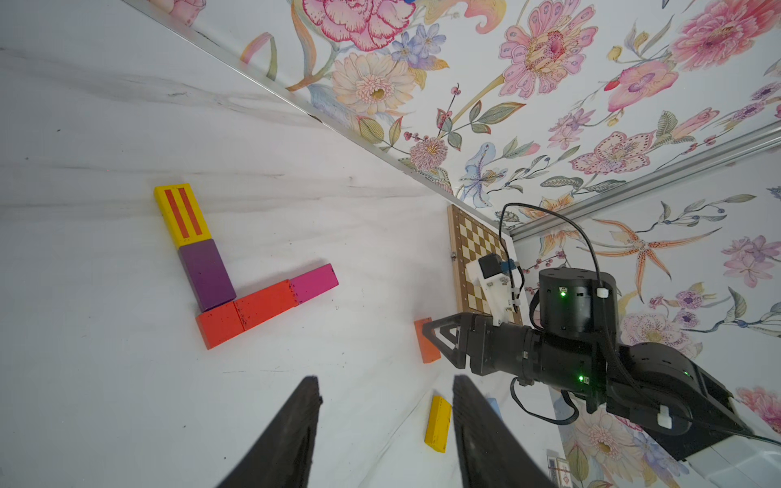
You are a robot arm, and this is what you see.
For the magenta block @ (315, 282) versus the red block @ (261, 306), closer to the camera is the red block.
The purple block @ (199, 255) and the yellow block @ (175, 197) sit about 0.057 metres from each other.
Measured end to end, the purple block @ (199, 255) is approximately 0.060 metres.
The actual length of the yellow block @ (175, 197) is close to 0.056 metres.
